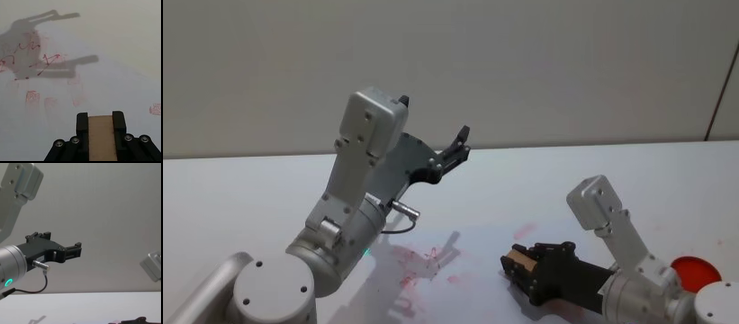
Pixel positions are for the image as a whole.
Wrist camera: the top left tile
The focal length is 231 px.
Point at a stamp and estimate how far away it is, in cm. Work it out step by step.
Position in the image: (102, 142)
Opposite edges: (89, 142), (114, 140)
Apparent size = √((114 - 89)² + (142 - 140)²) = 25 px
Real size ≈ 1.6 cm
Depth = focal length × real size / apparent size = 231 × 1.6 / 25 = 14.8 cm
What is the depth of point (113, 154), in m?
0.142
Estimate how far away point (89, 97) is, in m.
0.212
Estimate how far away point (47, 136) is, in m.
0.193
